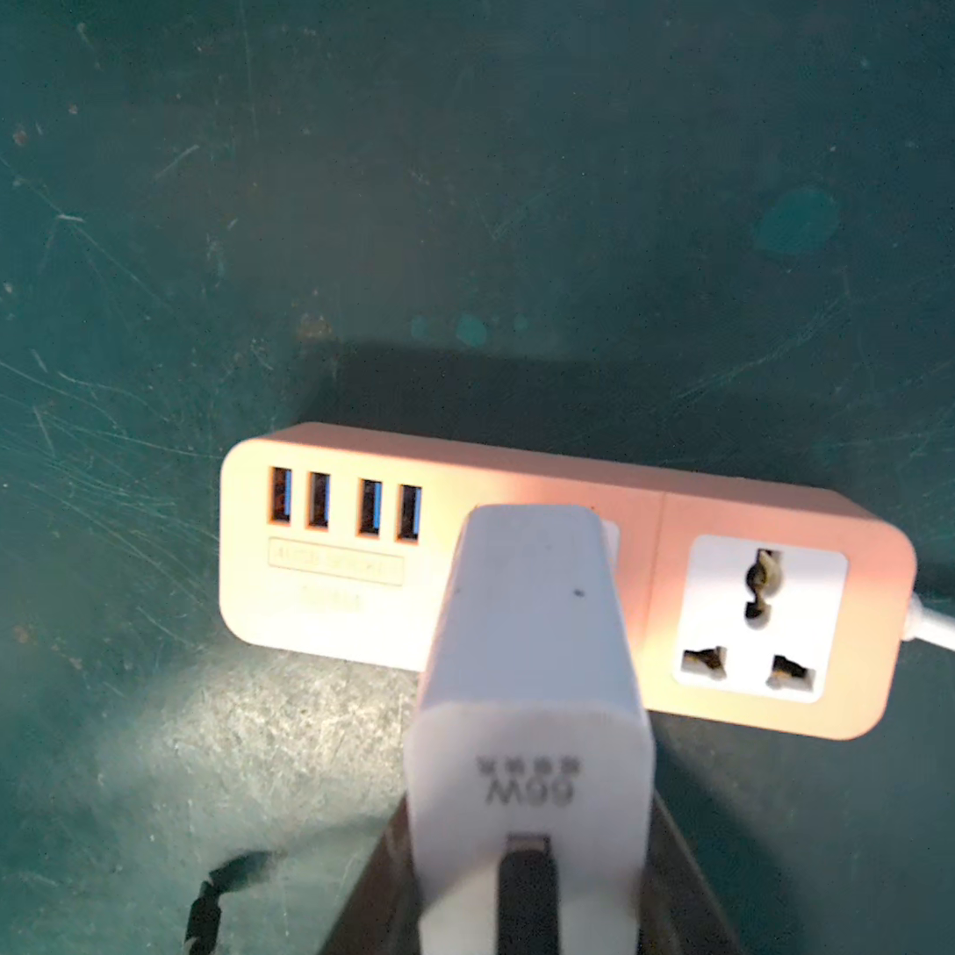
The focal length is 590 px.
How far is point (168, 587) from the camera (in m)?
0.180
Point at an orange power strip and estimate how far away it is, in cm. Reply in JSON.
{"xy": [348, 506], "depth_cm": 13.7}
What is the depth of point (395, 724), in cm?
17.9
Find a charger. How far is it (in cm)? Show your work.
Pixel: (529, 743)
Opposite edges: (404, 754), (653, 759)
Apparent span = sqrt((653 - 404)^2 + (759 - 754)^2) = 249 px
Real span: about 2.9 cm
Distance = focal length * real span / apparent span = 590 * 2.9 / 249 = 6.9 cm
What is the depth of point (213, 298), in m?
0.165
